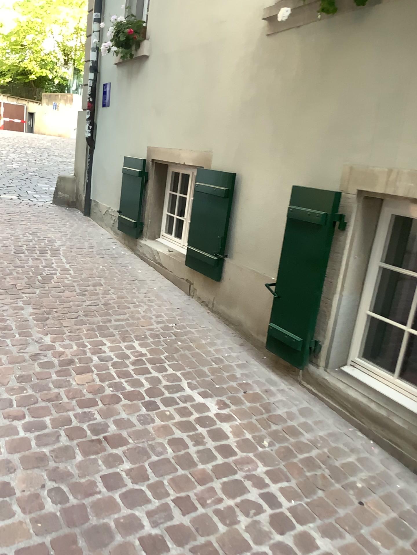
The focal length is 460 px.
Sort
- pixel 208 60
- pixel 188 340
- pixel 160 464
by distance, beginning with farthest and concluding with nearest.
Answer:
pixel 208 60 > pixel 188 340 > pixel 160 464

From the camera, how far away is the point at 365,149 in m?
2.39

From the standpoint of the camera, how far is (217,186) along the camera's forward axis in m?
3.50

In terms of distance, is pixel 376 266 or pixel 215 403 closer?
pixel 215 403

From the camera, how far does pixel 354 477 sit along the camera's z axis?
2.04 m

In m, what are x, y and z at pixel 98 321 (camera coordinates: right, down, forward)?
(-0.76, 0.34, 3.18)

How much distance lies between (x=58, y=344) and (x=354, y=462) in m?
1.74

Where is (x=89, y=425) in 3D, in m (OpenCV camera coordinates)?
(-0.53, 0.69, 2.07)

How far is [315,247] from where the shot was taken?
8.35ft

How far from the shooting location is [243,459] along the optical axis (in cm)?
204

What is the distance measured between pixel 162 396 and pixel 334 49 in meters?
2.10

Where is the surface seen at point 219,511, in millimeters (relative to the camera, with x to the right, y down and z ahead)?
(43, 896, 1721)

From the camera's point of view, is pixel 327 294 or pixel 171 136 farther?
pixel 171 136

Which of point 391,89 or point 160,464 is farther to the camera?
point 391,89

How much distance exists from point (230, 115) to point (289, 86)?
2.29 feet

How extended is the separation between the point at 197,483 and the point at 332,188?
1.71m

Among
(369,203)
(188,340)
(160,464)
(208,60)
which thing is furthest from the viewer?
(208,60)

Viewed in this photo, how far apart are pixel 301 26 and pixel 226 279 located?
1764mm

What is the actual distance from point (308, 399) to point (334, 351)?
12.4 inches

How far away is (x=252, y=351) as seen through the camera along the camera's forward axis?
312 centimetres

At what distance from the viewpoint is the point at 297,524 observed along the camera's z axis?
172cm

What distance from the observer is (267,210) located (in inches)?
123

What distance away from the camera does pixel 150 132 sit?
4.83 meters
